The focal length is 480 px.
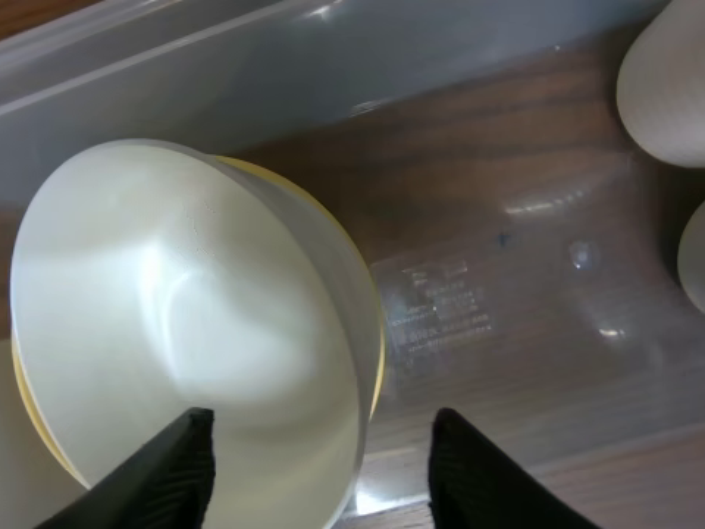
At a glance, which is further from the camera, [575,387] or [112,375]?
[575,387]

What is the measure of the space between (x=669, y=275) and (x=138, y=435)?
0.209 m

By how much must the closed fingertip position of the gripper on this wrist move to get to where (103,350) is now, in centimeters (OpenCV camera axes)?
(-7.9, -0.3, 6.7)

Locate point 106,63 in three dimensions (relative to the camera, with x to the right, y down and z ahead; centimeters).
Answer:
(-10.3, -8.4, 19.0)

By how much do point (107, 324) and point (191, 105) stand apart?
0.306 ft

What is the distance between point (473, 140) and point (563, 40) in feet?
0.165

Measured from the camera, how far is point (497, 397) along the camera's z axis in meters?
0.196

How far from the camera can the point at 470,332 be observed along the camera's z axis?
19.5 cm

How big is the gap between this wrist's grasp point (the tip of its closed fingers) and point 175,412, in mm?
102

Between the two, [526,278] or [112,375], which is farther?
[526,278]

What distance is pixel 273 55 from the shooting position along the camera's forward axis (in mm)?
190

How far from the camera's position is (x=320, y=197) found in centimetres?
19.2

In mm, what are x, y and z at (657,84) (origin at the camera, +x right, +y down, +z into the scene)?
(100, -59, 165)

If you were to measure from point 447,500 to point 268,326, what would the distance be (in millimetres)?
108

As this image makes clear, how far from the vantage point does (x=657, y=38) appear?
16.4cm

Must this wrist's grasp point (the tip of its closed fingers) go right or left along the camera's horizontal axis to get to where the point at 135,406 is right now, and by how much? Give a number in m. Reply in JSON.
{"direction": "left", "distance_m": 0.070}

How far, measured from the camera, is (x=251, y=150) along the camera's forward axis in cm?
19.1

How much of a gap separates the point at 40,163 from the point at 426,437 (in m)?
0.199

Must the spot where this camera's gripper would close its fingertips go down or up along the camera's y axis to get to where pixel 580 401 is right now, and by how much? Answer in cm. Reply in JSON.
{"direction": "down", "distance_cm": 2.1}

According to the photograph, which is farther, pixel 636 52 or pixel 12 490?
pixel 12 490

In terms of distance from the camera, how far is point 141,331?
17.2cm

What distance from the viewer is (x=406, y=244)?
193 millimetres

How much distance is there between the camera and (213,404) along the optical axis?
175mm

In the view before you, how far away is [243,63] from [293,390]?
0.130 m

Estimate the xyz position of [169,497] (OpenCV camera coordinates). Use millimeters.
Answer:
(-29, 37, 73)
